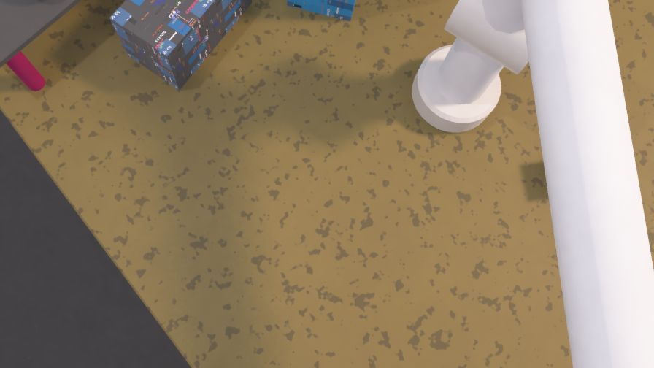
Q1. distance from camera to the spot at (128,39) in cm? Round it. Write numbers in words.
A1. Fifty-nine centimetres.

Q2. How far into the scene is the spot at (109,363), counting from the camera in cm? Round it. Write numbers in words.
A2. One hundred twenty-six centimetres.

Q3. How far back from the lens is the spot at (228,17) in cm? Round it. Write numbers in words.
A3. Sixty-four centimetres.

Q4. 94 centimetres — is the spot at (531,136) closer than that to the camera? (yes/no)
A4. Yes.

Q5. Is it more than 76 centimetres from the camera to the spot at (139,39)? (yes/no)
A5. No.

